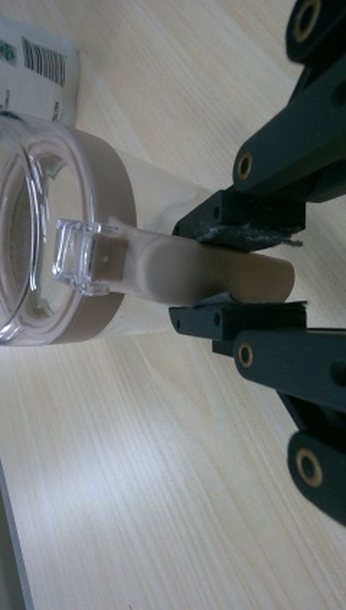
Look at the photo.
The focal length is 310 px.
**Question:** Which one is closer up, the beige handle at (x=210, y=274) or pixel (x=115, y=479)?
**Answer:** beige handle at (x=210, y=274)

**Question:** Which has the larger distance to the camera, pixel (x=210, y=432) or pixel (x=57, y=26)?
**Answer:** pixel (x=57, y=26)

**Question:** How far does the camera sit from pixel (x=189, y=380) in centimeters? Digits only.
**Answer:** 18.5

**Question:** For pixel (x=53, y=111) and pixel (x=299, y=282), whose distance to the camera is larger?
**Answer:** pixel (x=53, y=111)

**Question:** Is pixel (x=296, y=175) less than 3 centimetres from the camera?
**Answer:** nope

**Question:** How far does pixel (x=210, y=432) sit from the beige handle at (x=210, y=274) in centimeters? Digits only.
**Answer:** 12.2

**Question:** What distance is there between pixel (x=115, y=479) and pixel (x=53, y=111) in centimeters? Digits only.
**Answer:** 29.2

